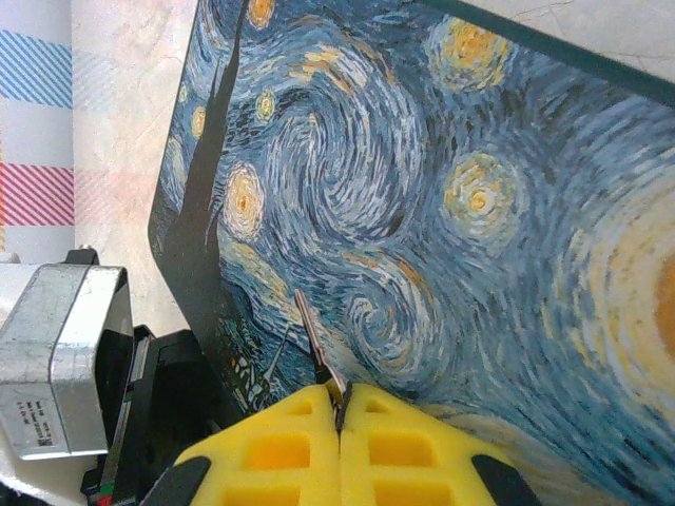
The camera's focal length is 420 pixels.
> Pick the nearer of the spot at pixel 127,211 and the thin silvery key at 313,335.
The thin silvery key at 313,335
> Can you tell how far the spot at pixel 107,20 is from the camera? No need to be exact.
439 mm
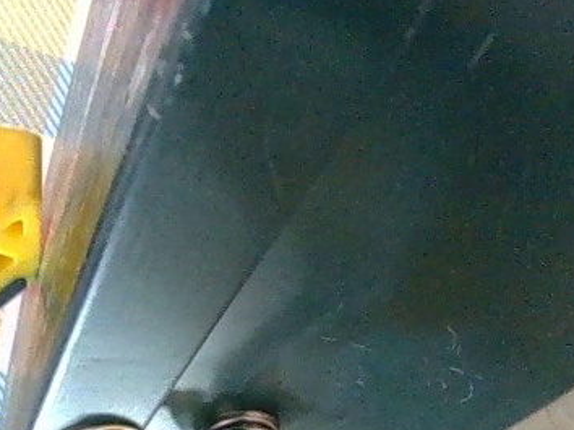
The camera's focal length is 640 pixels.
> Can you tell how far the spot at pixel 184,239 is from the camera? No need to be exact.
64 mm
